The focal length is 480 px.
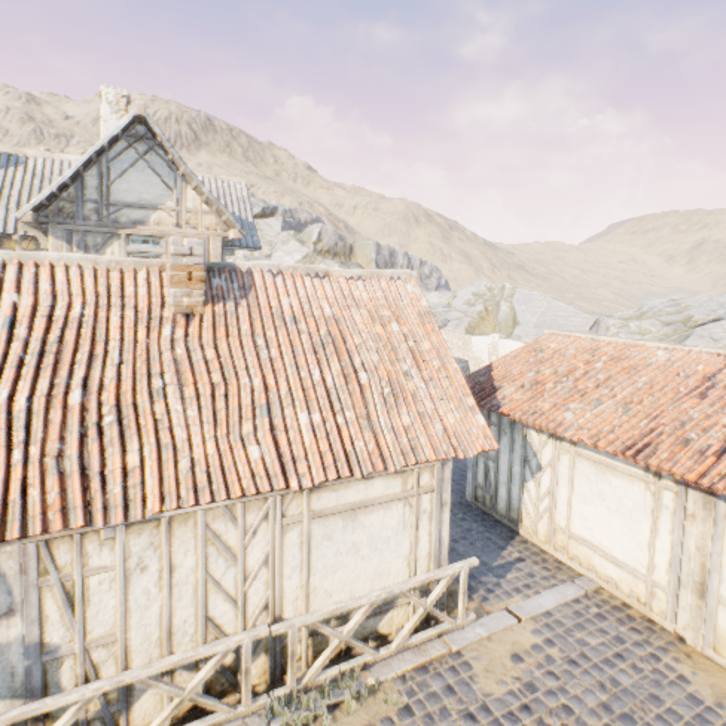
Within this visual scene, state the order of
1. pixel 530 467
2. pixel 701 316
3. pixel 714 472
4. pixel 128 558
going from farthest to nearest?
pixel 701 316, pixel 530 467, pixel 714 472, pixel 128 558

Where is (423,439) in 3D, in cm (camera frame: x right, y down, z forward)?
(101, 122, 782)

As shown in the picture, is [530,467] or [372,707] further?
[530,467]

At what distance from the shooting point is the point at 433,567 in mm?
8105

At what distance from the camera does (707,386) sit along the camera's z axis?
8569 mm

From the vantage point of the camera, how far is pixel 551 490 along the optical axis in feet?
33.6

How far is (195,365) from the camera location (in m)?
7.35

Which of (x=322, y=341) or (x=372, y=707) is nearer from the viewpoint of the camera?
(x=372, y=707)

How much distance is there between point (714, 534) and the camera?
7214mm

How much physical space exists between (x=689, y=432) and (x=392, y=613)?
5697 mm

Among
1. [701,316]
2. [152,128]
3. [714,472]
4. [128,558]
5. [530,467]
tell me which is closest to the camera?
[128,558]

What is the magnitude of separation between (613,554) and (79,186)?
48.4ft

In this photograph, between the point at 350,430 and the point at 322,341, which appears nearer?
the point at 350,430

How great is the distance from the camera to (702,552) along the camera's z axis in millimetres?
7414

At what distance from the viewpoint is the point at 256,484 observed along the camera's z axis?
257 inches

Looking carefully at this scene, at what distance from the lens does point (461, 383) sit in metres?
8.88

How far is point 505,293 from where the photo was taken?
37.8m

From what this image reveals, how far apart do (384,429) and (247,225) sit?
13.7m

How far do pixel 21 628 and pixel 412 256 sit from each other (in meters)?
63.2

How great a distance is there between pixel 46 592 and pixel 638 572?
29.5ft

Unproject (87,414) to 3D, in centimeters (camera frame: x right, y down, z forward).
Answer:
(-348, 62, 644)

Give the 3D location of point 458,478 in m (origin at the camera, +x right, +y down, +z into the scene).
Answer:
(2.95, 3.44, 14.50)

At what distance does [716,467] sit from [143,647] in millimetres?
8000
